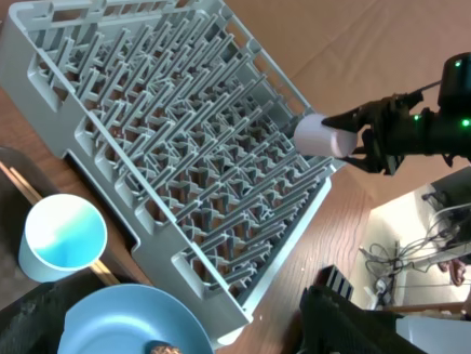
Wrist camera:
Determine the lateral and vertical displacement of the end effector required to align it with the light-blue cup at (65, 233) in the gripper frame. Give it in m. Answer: 0.132 m left, then 0.151 m down
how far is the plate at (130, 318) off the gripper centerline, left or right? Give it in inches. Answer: 2.5 in left
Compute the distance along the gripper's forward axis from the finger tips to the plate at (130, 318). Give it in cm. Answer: approximately 21.7 cm
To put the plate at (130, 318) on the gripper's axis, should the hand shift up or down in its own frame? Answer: down
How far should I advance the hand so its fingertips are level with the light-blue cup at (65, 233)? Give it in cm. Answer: approximately 24.8 cm
